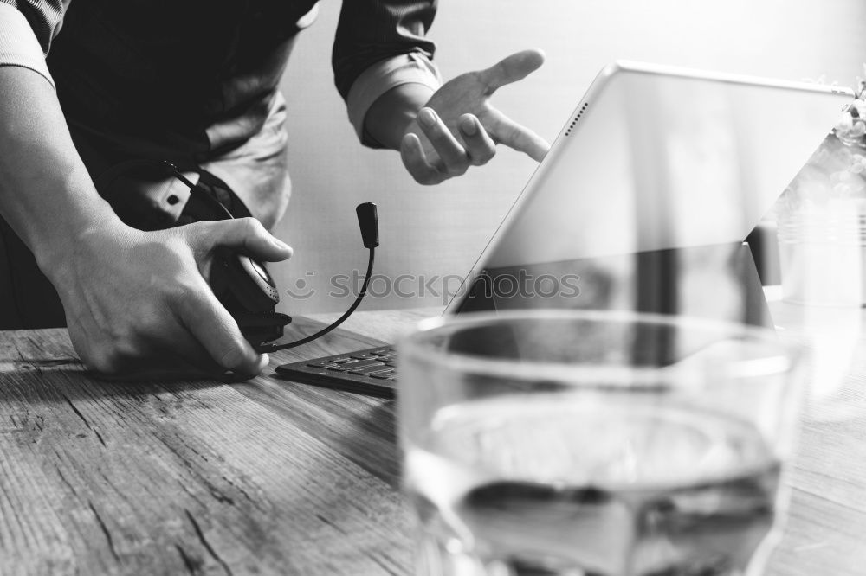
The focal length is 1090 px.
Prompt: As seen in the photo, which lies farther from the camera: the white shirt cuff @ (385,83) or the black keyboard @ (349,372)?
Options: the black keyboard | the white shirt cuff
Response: the white shirt cuff

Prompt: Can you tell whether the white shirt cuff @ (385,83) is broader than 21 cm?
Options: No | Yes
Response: No

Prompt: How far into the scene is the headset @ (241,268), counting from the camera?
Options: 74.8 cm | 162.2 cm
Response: 74.8 cm

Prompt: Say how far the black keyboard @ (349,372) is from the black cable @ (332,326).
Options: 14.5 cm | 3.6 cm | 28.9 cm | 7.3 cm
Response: 14.5 cm

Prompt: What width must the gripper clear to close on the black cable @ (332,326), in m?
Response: 0.003 m.

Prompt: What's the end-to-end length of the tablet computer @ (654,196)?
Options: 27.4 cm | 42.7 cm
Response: 27.4 cm

